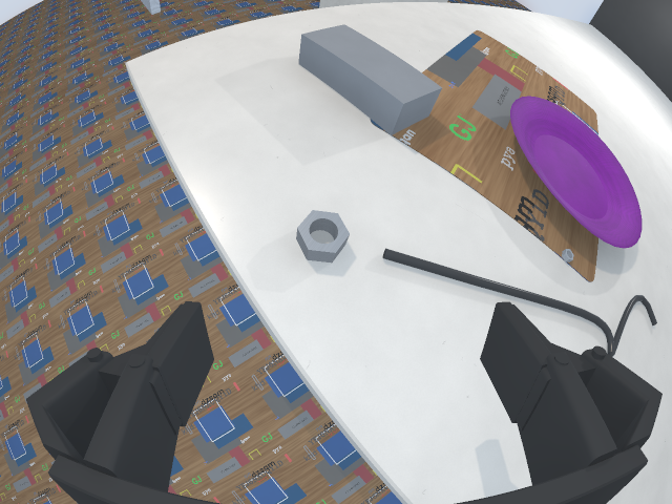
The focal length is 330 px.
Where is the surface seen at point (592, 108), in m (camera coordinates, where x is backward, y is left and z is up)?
(-0.380, -0.420, 0.235)

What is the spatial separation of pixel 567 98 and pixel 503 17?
0.952 ft

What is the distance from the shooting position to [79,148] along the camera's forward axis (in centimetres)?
95.7

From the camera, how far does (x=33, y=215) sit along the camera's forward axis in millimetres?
807

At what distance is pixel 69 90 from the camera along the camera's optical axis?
109.6 cm

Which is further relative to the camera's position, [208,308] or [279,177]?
[208,308]

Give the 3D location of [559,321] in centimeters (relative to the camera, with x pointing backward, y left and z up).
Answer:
(-19.5, -16.2, -5.1)

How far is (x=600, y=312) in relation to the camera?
0.673 feet

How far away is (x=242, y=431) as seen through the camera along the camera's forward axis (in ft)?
2.237

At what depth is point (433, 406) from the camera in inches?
6.27

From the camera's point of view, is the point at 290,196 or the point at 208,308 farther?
the point at 208,308

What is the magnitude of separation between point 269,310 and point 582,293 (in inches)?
9.38

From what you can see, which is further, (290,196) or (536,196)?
(536,196)

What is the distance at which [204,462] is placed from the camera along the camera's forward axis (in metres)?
0.628

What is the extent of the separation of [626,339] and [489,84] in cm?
30.8

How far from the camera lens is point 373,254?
19.5 centimetres

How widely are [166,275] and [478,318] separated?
33.24 inches
